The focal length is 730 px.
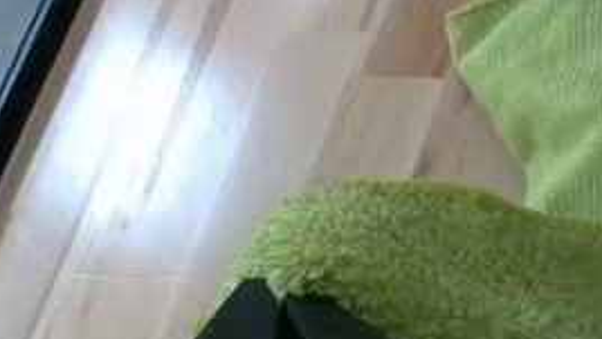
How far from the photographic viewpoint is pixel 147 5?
0.405 metres

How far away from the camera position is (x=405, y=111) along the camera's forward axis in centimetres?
27.6

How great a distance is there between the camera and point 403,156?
26.7cm

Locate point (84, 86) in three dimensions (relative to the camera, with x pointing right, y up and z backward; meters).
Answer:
(-0.124, 0.047, -0.406)

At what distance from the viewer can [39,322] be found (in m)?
0.337

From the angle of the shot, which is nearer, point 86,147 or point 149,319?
point 149,319

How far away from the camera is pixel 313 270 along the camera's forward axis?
0.102 metres

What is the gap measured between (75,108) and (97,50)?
1.52 inches

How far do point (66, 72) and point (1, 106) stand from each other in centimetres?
4.5

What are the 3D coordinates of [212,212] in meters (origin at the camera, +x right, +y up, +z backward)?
(-0.038, -0.018, -0.307)

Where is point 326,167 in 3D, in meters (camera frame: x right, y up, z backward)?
(0.009, 0.001, -0.283)

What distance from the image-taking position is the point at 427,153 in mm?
261

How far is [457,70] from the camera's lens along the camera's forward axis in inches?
10.64

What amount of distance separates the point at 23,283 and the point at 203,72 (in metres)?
0.141

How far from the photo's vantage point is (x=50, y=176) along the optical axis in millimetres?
386

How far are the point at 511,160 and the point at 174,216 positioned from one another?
146 mm

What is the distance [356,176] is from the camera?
10.80 inches

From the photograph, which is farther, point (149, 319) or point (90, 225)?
point (90, 225)

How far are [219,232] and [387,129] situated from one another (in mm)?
81
